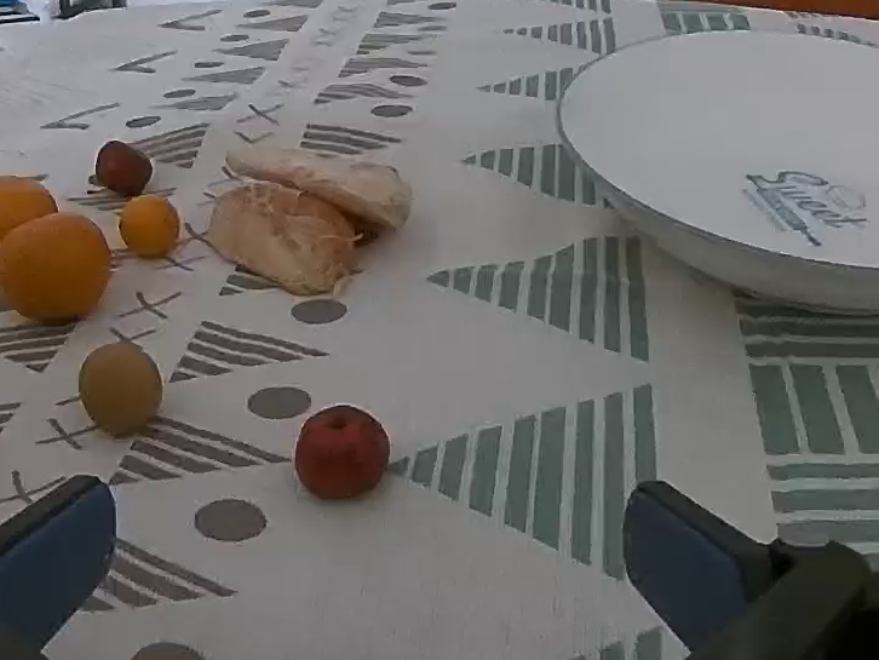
- Of the small orange fruit seen at (53,267) and the small dark red fruit seen at (343,442), which is smaller once you account for perspective?
- The small dark red fruit.
- To reach the small dark red fruit seen at (343,442), does the small orange fruit seen at (53,267) need to go left or right, judging by the image?
- Right.
- Toward the white plate seen at (808,168), how far does the small orange fruit seen at (53,267) need to go in each camera direction: left/right, up/down, forward/back? No need to be exact.
- Right by 295 millimetres, up by 42 millimetres and forward by 45 millimetres.
- Okay, so there's the white plate seen at (808,168). Is the small dark red fruit seen at (343,442) farther from the camera than that, or closer?
- Closer.
- Image-space vertical direction needed to move the small dark red fruit seen at (343,442) onto the white plate seen at (808,168): up or down?
- Up.
